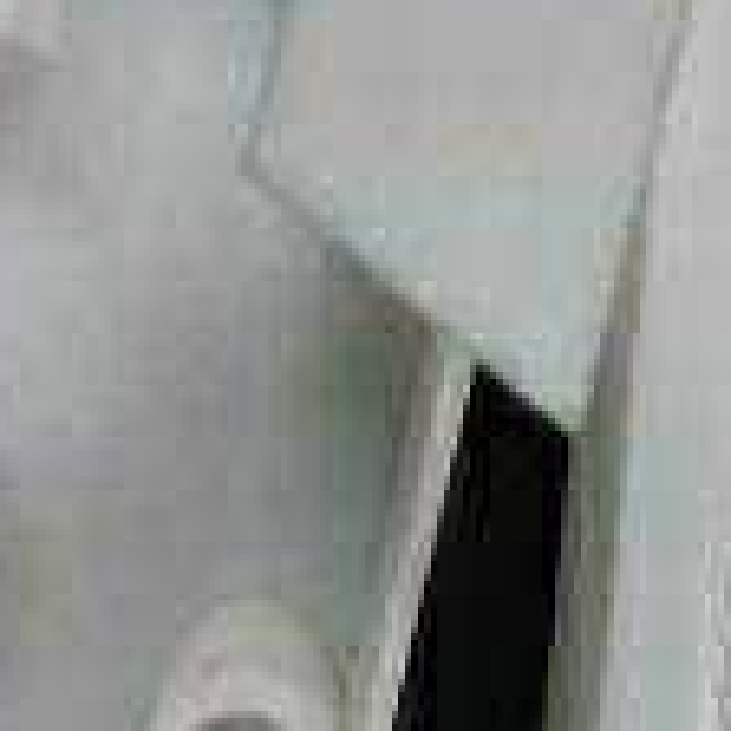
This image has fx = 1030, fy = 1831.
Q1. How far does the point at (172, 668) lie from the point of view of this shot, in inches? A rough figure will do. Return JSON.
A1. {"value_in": 7}

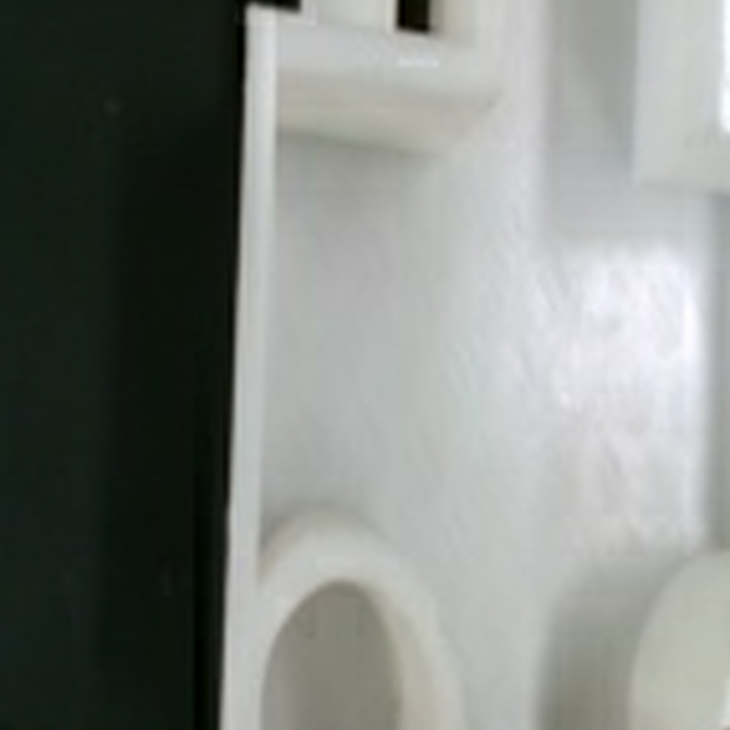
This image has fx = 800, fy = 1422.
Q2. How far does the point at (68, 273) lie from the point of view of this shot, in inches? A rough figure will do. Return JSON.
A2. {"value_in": 5}

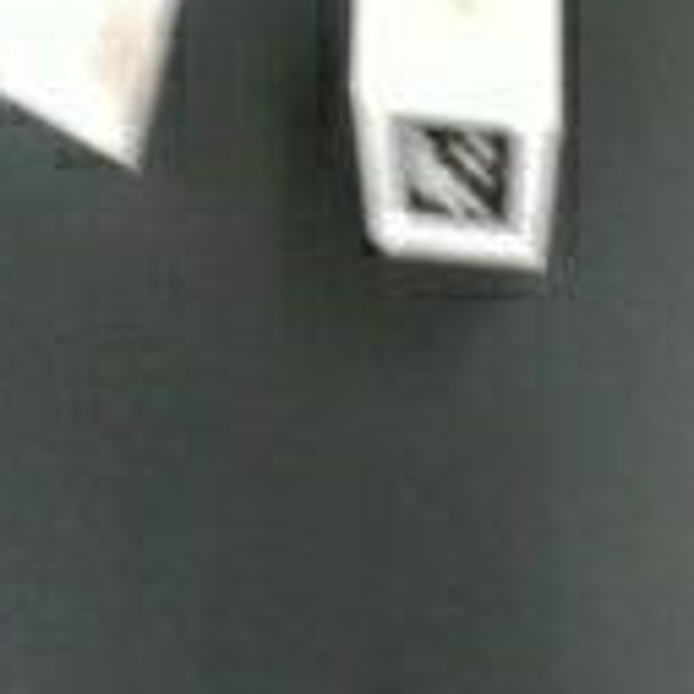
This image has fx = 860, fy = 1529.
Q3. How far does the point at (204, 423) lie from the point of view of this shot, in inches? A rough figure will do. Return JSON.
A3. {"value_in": 6}

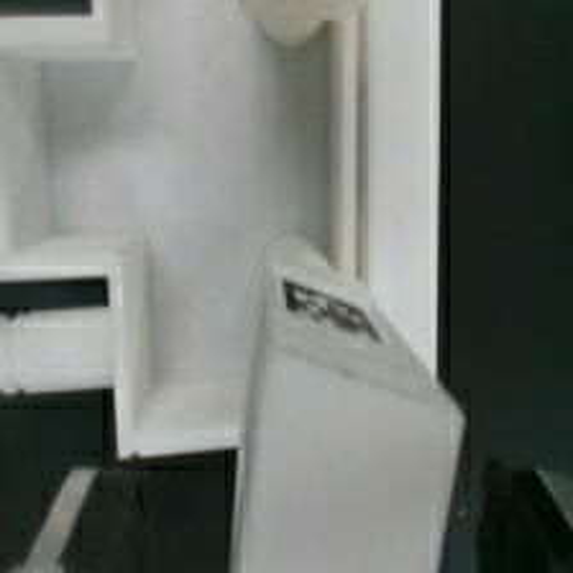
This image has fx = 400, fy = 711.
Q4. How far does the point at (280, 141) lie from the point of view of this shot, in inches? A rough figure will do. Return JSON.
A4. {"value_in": 6}

